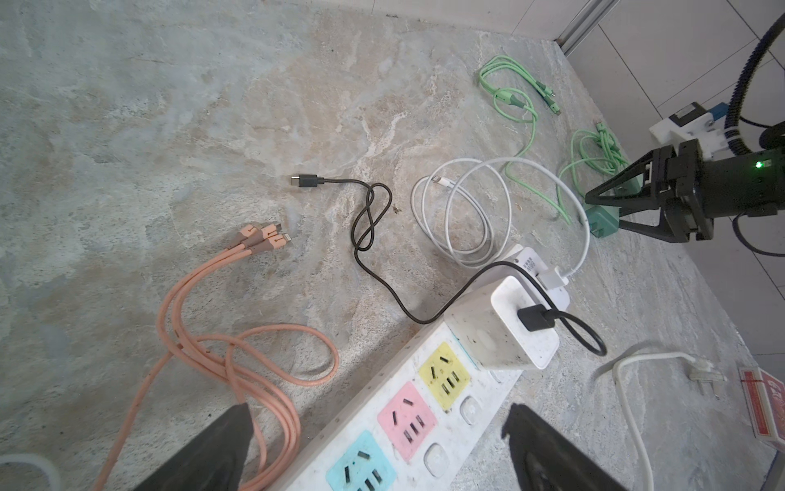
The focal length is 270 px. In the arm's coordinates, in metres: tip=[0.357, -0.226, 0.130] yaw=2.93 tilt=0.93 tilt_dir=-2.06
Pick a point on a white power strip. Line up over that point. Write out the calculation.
White power strip: at (479, 408)
Where the gripper would land: (318, 405)
Error right in the image ≈ 0.116 m
Error up in the image ≈ -0.004 m
Image right, in the arm's axes = (cos(yaw), sin(yaw)) = (cos(2.93), sin(2.93)) = (-0.978, 0.210)
Image up, in the arm's axes = (-sin(yaw), cos(yaw)) = (-0.210, -0.978)
Move = error right * image right + error up * image up = 0.116 * (-0.978, 0.210) + (-0.004) * (-0.210, -0.978) = (-0.113, 0.028) m
Goal = tip + move = (0.357, -0.226) + (-0.113, 0.028) = (0.244, -0.198) m
Length of the move = sqrt((-0.113)^2 + 0.028^2) = 0.116 m
Lined up before moving (within 0.02 m)? 0.116 >= 0.02, so no
